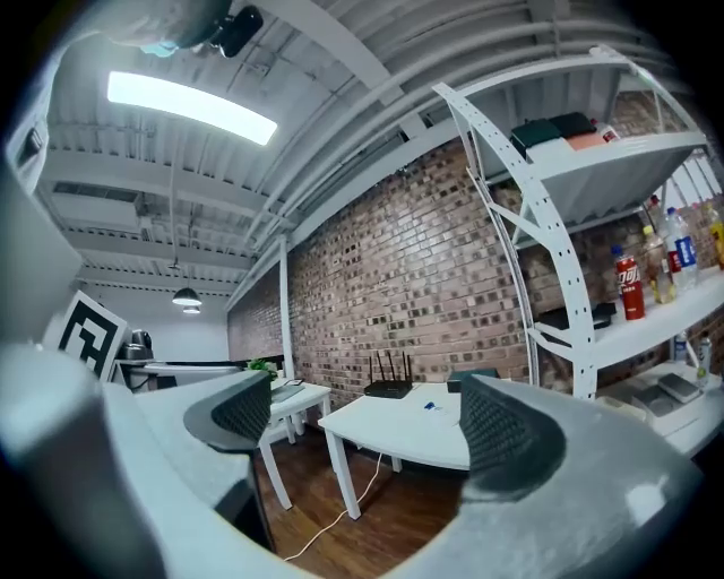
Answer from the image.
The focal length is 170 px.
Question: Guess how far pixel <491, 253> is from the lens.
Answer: 798 millimetres

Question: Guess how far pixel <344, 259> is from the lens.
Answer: 1516 millimetres

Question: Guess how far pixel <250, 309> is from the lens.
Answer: 3239 millimetres

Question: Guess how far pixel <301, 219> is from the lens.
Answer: 2218 millimetres

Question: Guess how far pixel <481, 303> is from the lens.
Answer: 817 millimetres

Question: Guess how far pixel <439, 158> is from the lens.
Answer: 1003 millimetres

